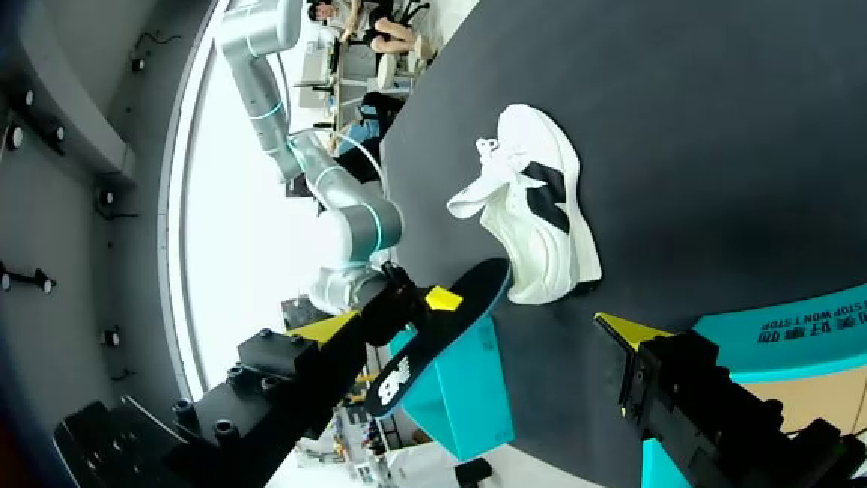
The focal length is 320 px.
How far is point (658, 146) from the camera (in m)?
0.317
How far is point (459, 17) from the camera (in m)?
2.200
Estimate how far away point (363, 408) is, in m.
2.359
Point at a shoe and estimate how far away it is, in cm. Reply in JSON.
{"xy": [523, 190], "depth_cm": 39.2}
